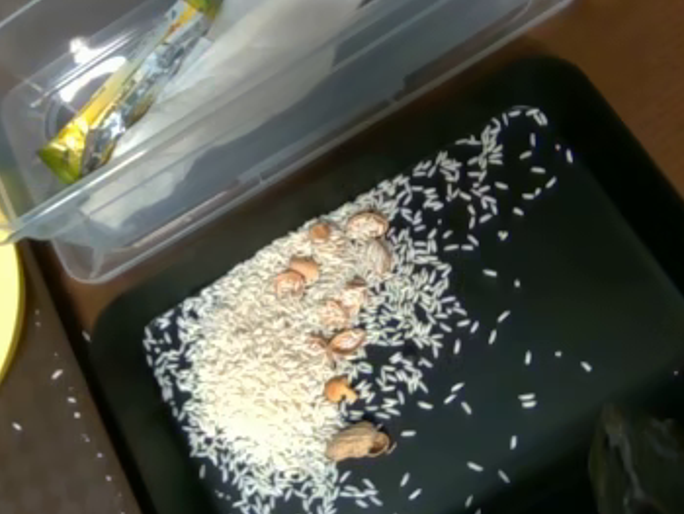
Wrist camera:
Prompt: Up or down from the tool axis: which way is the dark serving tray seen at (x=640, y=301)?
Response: Down.

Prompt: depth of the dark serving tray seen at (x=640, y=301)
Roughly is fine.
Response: 0.30 m.

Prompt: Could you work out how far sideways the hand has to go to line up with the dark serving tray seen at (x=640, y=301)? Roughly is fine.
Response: Right 0.17 m.

